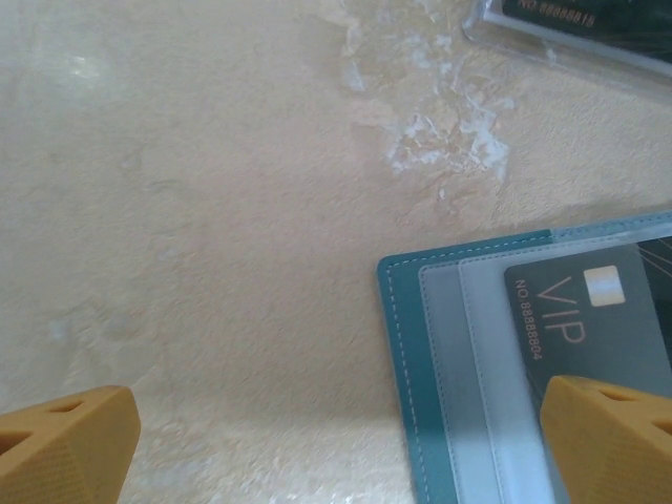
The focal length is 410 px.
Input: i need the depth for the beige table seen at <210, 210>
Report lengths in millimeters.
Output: ~141mm
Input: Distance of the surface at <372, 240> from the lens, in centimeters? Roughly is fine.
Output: ~14cm
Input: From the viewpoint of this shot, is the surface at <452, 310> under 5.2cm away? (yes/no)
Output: no
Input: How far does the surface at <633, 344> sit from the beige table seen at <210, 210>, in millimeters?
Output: ~139mm
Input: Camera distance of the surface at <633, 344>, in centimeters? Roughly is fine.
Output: ~12cm
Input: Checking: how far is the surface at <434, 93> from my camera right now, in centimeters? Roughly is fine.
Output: ~14cm
